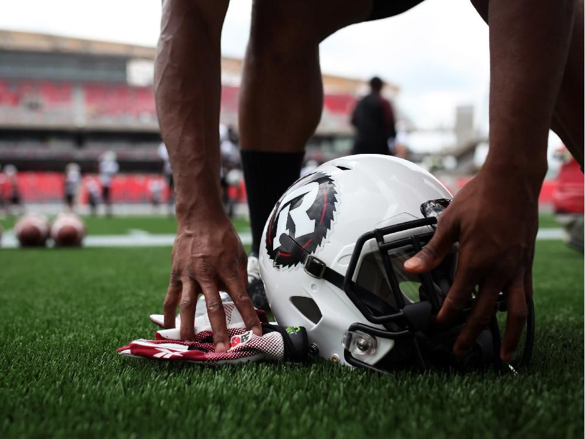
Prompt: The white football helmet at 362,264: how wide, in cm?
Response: It measures about 23.6 cm.

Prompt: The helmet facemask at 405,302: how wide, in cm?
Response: It measures about 16.8 cm.

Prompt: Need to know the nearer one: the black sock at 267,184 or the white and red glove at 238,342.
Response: The white and red glove is closer to the camera.

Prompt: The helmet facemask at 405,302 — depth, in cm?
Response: About 89.3 cm from the camera.

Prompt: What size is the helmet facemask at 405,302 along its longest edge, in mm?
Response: It's 289 mm long.

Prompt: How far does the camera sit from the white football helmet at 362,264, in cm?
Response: 95.1 cm, roughly.

